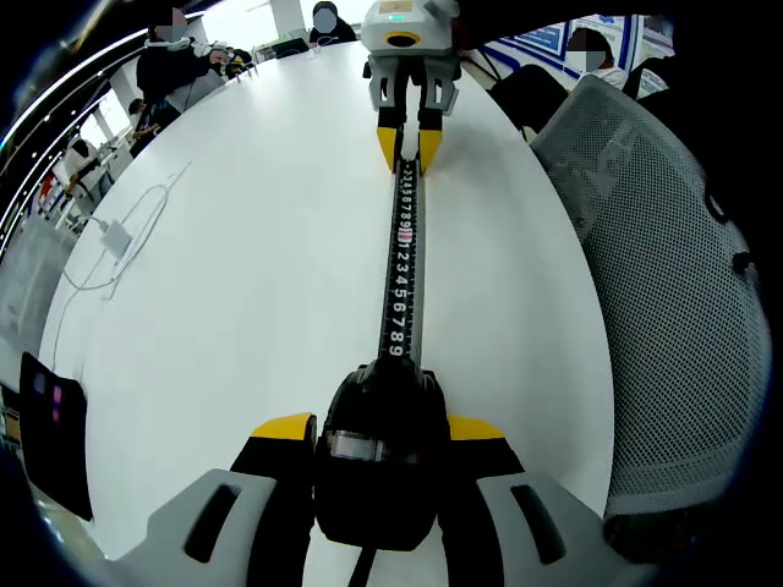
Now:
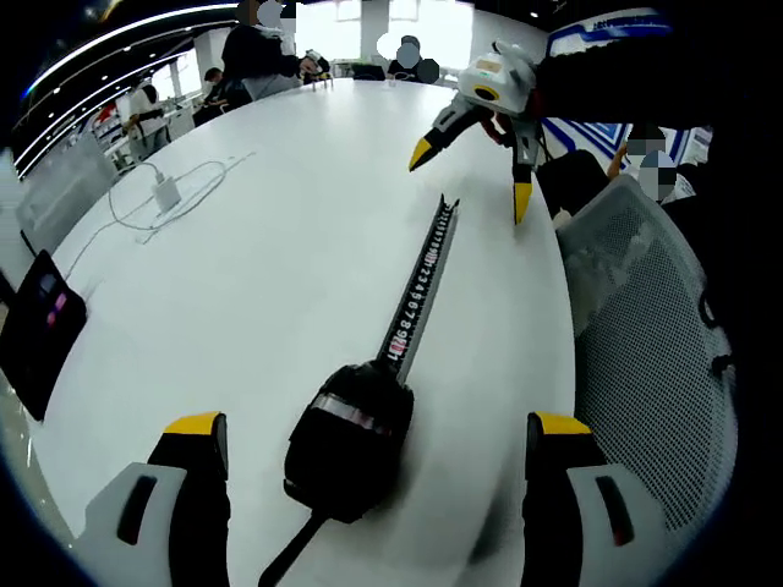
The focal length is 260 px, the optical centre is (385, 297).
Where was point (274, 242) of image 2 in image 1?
[234, 249]
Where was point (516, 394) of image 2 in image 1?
[538, 341]
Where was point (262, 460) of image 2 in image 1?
hidden
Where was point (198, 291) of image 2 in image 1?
[174, 330]
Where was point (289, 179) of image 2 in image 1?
[232, 177]
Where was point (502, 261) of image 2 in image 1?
[483, 199]
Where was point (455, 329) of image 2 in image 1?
[455, 287]
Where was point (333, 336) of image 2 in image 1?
[325, 334]
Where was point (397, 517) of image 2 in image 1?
hidden
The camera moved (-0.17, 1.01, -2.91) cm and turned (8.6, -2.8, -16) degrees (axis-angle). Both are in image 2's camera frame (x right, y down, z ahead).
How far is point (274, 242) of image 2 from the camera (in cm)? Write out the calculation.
In image 1: (234, 249)
Lens distortion: too large to triangulate
Depth by eye: about 27.6 cm
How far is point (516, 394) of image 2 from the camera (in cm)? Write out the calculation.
In image 1: (538, 341)
Lens distortion: too large to triangulate
Depth by eye: about 18.9 cm
